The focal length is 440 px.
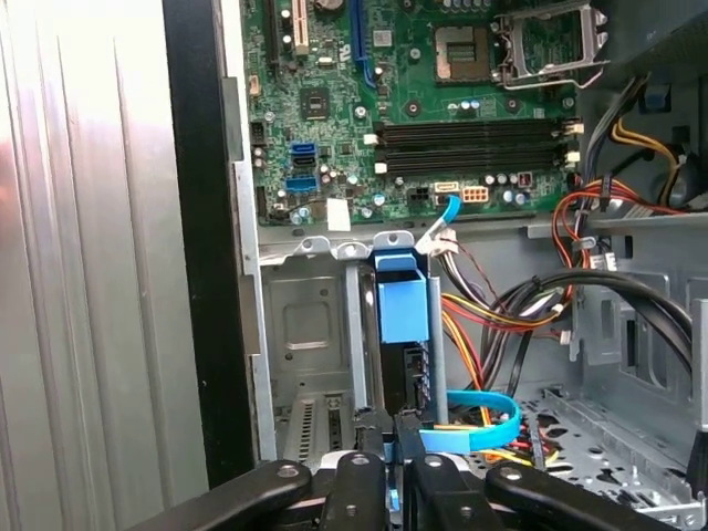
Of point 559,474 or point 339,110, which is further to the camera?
point 339,110

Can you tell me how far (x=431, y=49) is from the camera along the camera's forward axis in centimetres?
32.2

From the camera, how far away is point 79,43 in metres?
0.323

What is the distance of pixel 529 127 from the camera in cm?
32.6

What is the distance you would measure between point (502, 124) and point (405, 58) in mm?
87

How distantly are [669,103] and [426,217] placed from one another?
21.7 centimetres

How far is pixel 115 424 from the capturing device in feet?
1.130

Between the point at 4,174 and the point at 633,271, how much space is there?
1.490 ft

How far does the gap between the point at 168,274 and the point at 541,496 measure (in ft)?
1.021

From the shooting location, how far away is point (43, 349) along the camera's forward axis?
337 mm

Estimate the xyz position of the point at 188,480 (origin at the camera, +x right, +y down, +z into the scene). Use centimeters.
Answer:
(-13.4, 17.0, 35.1)

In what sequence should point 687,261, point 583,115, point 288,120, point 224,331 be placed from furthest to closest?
1. point 583,115
2. point 288,120
3. point 687,261
4. point 224,331

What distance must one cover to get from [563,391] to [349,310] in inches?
10.10

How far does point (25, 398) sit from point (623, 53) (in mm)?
502

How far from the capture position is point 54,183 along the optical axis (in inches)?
13.01

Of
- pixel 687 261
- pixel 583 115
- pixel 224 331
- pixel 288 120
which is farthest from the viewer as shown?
pixel 583 115

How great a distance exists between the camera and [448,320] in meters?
0.285

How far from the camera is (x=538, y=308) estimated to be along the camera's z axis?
1.060 feet

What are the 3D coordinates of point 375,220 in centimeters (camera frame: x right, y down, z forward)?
(1.6, -3.8, 32.8)

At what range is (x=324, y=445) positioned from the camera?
25.7cm

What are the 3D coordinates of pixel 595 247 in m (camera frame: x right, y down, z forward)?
(0.174, -0.017, 0.313)

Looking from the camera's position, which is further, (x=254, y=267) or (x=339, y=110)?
(x=339, y=110)

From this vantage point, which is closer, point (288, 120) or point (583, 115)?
point (288, 120)
